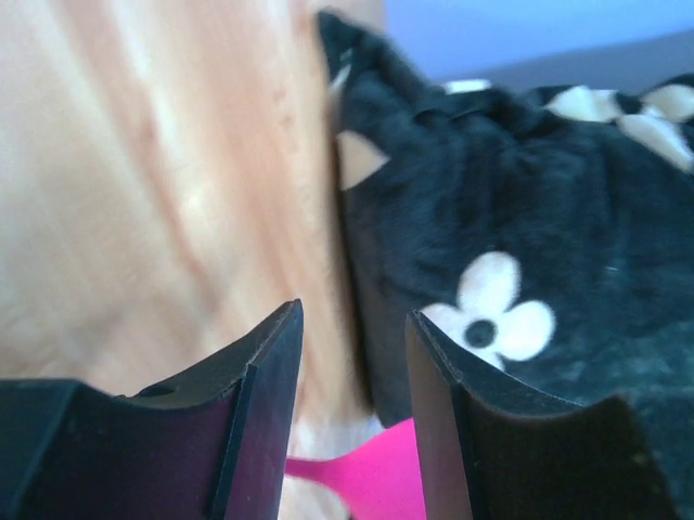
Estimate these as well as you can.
What depth would a depth sensor at the camera report for the spot at x=606, y=77? Answer: Looking through the camera, the spot at x=606, y=77 is about 50.2 cm away.
What's the camera depth reading for the spot at x=604, y=101? Answer: From the lens, the spot at x=604, y=101 is about 37.8 cm away.
What depth does the camera see the spot at x=539, y=224 at? Answer: Relative to the camera, the spot at x=539, y=224 sits at a depth of 29.4 cm.
